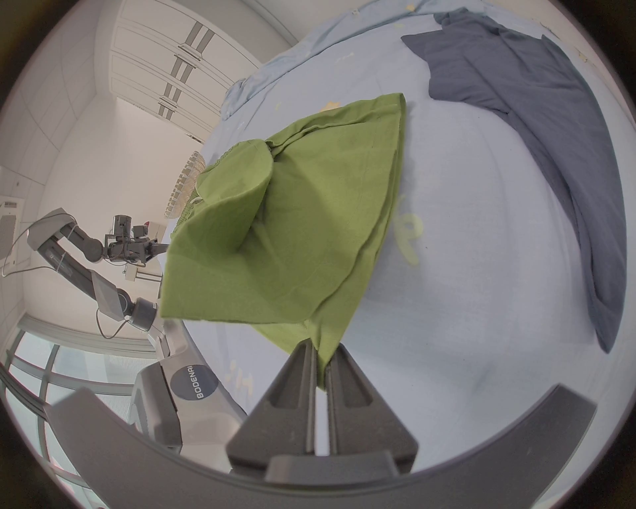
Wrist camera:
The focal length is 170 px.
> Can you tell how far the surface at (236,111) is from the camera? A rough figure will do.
683 mm.
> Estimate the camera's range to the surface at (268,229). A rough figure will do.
172 mm.
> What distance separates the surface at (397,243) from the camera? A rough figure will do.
114 mm.
